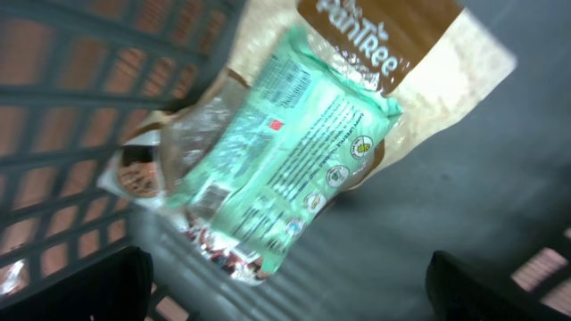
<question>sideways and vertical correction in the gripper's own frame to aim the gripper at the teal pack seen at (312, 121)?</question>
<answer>1.4 cm right, then 2.7 cm up</answer>
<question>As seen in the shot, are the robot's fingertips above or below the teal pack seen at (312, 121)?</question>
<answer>below</answer>
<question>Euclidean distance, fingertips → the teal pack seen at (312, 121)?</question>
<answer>7.3 cm</answer>
